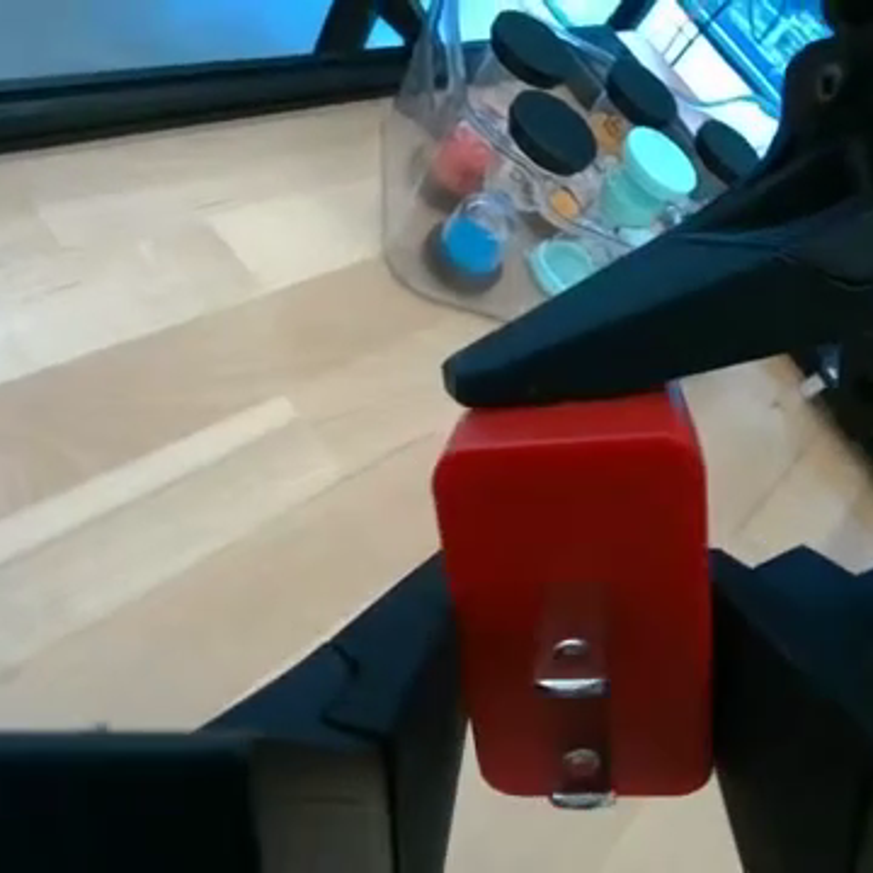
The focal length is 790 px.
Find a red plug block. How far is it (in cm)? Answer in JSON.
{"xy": [568, 481], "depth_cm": 8.0}
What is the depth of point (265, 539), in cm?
30.2
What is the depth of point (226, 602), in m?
0.283
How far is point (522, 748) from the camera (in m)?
0.090
